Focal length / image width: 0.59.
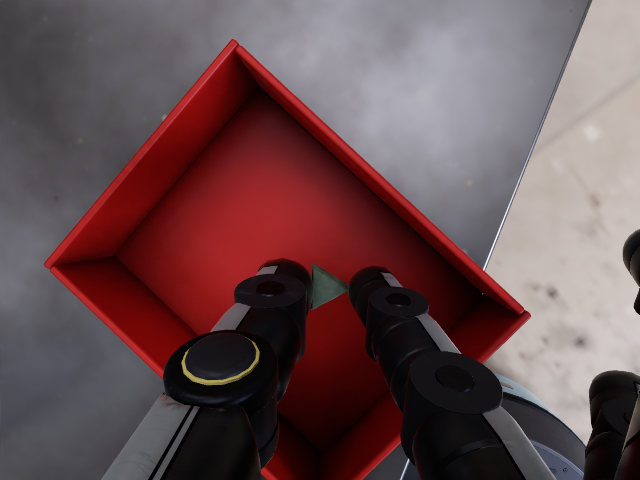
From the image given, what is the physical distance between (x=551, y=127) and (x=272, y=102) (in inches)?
41.12

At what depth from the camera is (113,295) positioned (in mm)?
201

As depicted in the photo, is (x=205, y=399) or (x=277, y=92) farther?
(x=277, y=92)

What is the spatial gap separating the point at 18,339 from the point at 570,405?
1255 mm

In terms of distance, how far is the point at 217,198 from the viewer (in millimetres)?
223

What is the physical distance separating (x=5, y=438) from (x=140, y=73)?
246 mm

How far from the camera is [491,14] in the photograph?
20.8 centimetres

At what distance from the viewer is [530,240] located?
103.9 cm

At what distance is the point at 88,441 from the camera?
24.4cm

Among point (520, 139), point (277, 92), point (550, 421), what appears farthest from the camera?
point (550, 421)

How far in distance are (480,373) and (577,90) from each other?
1.179 metres

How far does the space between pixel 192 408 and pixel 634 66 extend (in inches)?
52.04

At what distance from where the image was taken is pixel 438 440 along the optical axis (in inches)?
3.37

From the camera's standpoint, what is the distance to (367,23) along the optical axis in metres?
0.214

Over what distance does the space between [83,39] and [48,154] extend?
7.1 cm

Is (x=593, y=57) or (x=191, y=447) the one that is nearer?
(x=191, y=447)

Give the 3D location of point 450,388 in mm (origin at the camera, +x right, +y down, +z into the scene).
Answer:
(32, 37, 96)

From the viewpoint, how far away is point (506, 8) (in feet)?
0.680

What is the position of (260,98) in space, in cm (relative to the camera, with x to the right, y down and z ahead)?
(-3.3, -7.9, 21.7)

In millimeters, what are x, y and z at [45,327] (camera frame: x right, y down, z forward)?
(-171, 55, 242)

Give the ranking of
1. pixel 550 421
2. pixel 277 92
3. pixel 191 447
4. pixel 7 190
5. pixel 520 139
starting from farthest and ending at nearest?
pixel 550 421, pixel 7 190, pixel 520 139, pixel 277 92, pixel 191 447

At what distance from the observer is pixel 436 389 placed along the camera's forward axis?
0.096m

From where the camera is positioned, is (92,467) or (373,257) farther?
(92,467)
